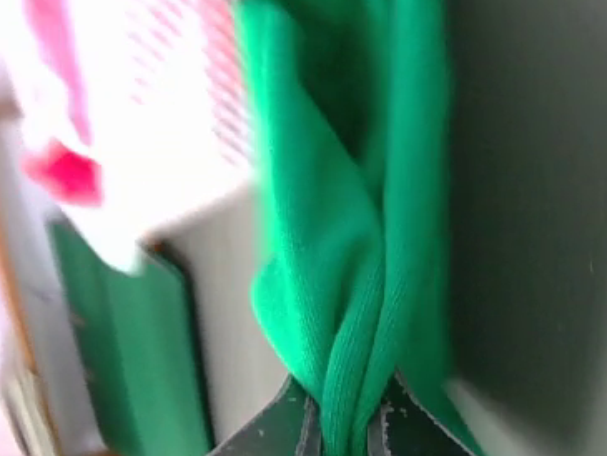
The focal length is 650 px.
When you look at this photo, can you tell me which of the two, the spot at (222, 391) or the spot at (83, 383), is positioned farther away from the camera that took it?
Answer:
The spot at (83, 383).
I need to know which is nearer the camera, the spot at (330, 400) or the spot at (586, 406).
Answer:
The spot at (330, 400).
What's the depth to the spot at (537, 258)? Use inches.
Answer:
Roughly 9.2 inches.
